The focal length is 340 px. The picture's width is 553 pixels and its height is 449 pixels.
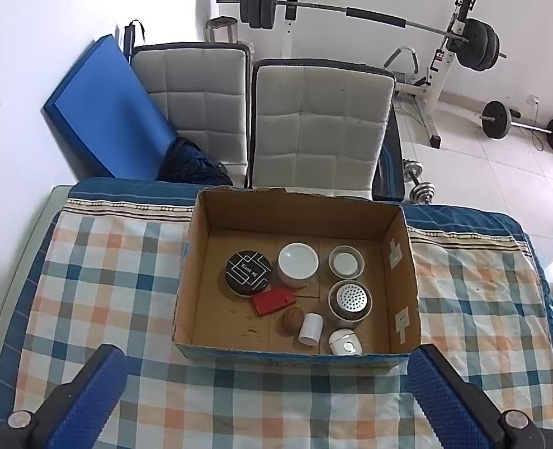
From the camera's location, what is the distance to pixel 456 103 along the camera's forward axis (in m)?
2.335

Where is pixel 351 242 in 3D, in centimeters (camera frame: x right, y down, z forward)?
(14.0, 3.3, 63.2)

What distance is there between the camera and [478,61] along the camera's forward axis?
1.588 metres

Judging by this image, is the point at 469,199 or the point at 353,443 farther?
the point at 469,199

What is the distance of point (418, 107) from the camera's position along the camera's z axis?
2.231 meters

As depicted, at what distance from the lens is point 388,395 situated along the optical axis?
0.472 meters

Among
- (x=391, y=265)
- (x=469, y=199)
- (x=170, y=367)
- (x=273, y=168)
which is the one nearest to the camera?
(x=170, y=367)

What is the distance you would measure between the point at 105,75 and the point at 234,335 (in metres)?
0.719

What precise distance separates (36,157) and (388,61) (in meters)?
2.130

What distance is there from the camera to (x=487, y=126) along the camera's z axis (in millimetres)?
2147

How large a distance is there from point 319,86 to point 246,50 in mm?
240

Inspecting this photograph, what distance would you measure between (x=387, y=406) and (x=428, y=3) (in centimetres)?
224.8

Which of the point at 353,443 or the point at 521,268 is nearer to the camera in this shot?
the point at 353,443

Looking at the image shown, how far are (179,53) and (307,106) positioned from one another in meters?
0.414

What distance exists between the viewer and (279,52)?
203.0 centimetres

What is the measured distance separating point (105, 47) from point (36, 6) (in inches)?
10.07

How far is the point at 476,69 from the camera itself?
1.658 meters

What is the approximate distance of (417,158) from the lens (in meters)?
1.913

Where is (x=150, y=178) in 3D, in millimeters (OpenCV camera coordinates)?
(-376, -140, 973)

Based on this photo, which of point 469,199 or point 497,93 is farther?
point 497,93

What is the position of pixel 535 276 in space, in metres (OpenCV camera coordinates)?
(0.562, 0.101, 0.583)

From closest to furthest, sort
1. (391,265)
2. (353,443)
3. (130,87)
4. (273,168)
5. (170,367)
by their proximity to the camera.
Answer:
(353,443)
(170,367)
(391,265)
(130,87)
(273,168)

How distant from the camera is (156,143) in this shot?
0.995 meters
